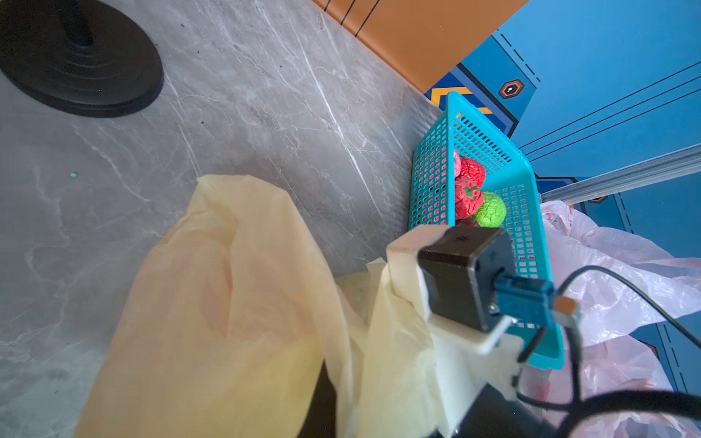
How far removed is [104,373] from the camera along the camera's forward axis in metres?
0.181

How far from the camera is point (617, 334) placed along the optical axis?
41.2 cm

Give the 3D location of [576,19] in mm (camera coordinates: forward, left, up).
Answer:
(426, -406, 320)

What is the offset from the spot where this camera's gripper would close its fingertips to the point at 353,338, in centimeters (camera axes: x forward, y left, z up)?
(4.0, -0.5, -1.3)

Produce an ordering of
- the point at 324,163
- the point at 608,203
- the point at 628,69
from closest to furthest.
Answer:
1. the point at 324,163
2. the point at 628,69
3. the point at 608,203

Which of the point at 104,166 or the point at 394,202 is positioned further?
the point at 394,202

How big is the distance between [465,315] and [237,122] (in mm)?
303

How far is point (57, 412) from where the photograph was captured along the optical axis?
0.171 m

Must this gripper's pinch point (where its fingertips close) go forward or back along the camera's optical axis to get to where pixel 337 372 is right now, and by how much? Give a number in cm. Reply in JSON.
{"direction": "back", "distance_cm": 2.0}

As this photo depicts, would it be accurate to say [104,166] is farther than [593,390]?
No

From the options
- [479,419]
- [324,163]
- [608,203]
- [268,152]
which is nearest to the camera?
[479,419]

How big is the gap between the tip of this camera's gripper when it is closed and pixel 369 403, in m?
0.030

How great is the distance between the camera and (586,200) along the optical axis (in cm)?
75.7

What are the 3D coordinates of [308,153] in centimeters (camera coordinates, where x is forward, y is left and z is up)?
(34.2, 4.9, 8.1)

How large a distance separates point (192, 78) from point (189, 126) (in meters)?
0.060

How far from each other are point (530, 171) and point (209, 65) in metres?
0.575

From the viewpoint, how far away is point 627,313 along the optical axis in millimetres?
398

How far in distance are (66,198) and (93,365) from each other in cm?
12.7

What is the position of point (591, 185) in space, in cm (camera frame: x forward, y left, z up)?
(73.8, -74.7, 8.4)

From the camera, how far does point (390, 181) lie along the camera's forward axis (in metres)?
0.418

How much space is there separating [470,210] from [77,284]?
473 millimetres

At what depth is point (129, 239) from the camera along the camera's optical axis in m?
0.216

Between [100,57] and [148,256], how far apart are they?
0.585ft

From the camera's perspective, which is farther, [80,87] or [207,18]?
[207,18]

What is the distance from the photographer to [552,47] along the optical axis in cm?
46.6

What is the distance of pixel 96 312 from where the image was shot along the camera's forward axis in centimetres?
19.4

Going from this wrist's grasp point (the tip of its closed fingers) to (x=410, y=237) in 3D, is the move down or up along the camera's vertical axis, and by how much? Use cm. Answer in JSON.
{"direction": "up", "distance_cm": 3.9}
